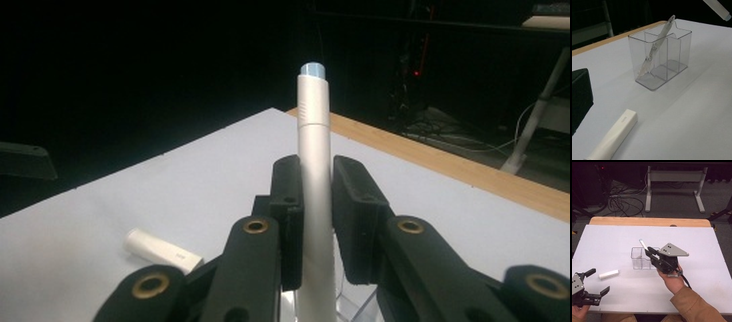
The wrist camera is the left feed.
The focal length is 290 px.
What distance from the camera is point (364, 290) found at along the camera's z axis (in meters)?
0.267

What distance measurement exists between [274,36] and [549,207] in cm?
104.5

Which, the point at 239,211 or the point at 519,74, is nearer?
the point at 239,211

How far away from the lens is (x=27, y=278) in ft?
0.960

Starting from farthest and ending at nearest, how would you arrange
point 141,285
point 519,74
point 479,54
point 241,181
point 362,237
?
1. point 479,54
2. point 519,74
3. point 241,181
4. point 362,237
5. point 141,285

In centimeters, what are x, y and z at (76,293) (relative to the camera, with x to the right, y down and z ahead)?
(-19.9, 12.6, 27.6)

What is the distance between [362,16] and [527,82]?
2.735 ft

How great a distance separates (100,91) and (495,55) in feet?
5.502

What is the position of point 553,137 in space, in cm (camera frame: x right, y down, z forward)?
(128.0, -11.6, 138.0)

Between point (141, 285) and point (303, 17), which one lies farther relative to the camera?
point (303, 17)

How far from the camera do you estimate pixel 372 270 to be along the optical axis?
0.250 ft

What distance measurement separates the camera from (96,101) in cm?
72.5

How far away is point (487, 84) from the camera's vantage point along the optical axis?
1.483 m

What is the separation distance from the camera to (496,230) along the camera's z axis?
318 millimetres

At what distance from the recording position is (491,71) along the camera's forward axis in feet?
4.751

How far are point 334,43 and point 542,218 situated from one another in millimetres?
1272

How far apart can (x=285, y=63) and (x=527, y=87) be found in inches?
43.54

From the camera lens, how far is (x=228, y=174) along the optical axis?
1.407 ft

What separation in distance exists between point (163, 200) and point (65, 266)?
0.123 meters

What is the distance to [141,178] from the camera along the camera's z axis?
0.428 m

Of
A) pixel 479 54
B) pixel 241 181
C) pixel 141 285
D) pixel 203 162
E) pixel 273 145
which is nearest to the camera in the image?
pixel 141 285

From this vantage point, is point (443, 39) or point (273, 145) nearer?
point (273, 145)

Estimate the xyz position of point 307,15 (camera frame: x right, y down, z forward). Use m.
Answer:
(0.100, -0.644, 1.275)
